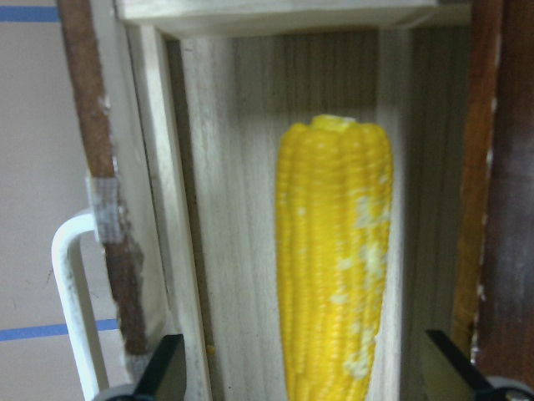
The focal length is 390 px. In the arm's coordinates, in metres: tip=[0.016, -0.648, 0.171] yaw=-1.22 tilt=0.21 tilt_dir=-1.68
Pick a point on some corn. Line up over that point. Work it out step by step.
Corn: pixel (335, 160)
Going straight down, the gripper lands at: (291, 325)
Gap right in the picture ≈ 0.015 m
Gap up in the picture ≈ 0.075 m
Picture right, in the arm's axes = (cos(yaw), sin(yaw)) = (cos(-1.22), sin(-1.22)) = (0.344, -0.939)
Picture up, in the arm's axes = (-sin(yaw), cos(yaw)) = (0.939, 0.344)
Move = gap right × picture right + gap up × picture up = 0.015 × (0.344, -0.939) + 0.075 × (0.939, 0.344) = (0.076, 0.012) m
Goal = tip + move = (0.016, -0.648) + (0.076, 0.012) = (0.092, -0.636) m
Distance to move = √(0.076² + 0.012²) = 0.077 m
Lined up before the move (within 0.02 m)? 0.077 ≥ 0.02, so no
